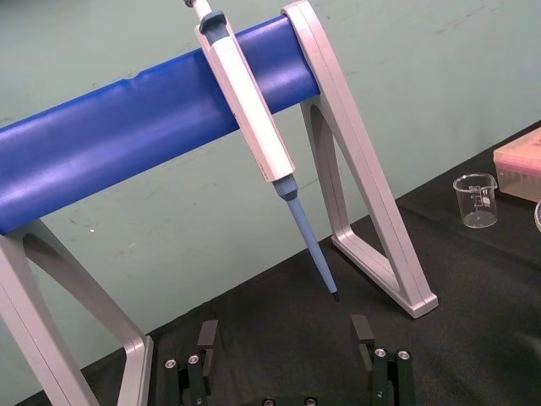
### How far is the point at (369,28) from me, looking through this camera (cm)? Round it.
68 centimetres or so.

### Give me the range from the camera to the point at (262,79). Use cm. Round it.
That's 26 centimetres.

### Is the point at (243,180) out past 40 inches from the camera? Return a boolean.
false

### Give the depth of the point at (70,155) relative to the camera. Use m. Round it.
0.25 metres or so.

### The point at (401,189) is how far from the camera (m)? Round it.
0.81 metres or so.

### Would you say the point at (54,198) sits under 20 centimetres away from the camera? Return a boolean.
false

